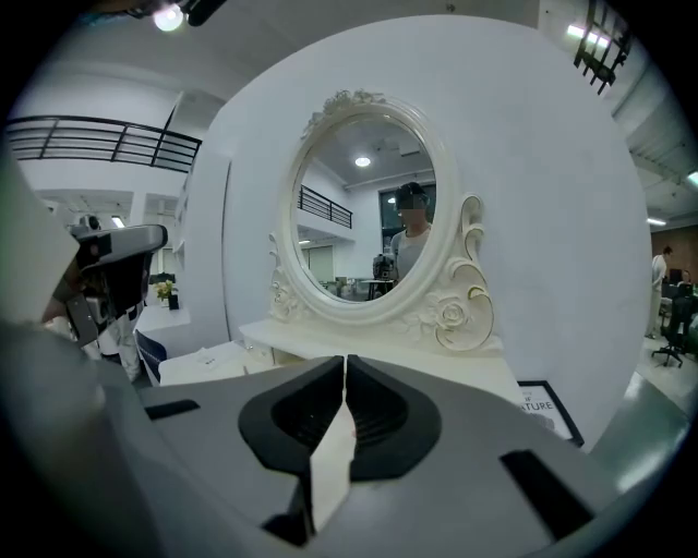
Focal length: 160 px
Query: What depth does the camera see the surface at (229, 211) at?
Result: 0.913 meters
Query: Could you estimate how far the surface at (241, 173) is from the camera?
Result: 0.833 meters
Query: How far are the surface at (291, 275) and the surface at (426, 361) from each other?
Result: 0.449 meters
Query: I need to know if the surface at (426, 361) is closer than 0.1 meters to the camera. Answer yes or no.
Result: no
